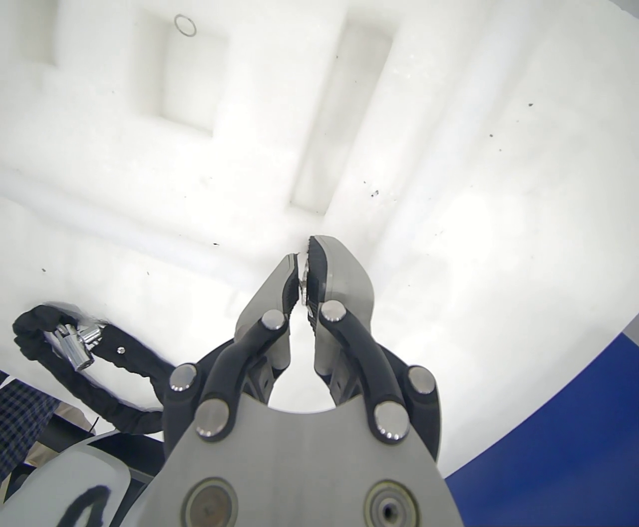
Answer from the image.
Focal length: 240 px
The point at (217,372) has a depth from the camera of 6.6 cm.
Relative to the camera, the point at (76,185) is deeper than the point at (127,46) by 3.7 cm.
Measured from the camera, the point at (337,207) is 14.2 cm away.
